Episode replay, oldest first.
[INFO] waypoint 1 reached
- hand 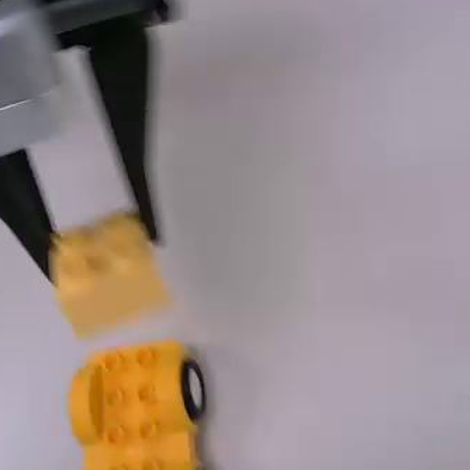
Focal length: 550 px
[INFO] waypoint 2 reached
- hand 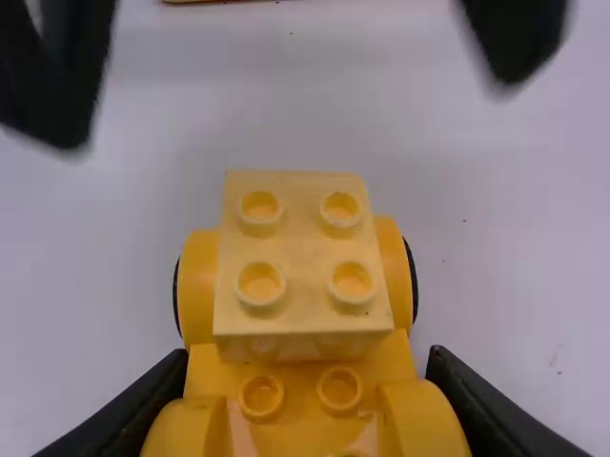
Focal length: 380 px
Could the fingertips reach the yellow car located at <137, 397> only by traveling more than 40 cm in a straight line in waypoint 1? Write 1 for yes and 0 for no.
0

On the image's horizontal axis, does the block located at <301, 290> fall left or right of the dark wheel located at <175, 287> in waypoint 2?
right

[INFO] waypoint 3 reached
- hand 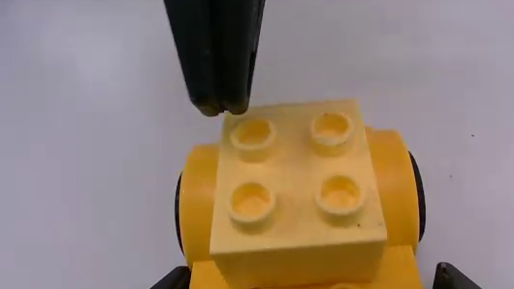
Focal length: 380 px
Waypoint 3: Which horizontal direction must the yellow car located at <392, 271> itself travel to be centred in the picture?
left

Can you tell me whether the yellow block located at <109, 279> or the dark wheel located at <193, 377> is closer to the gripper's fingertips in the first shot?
yellow block

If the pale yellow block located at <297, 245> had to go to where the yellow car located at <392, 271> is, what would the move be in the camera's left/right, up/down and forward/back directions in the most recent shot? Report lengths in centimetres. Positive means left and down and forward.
[-2.1, 0.9, 1.4]

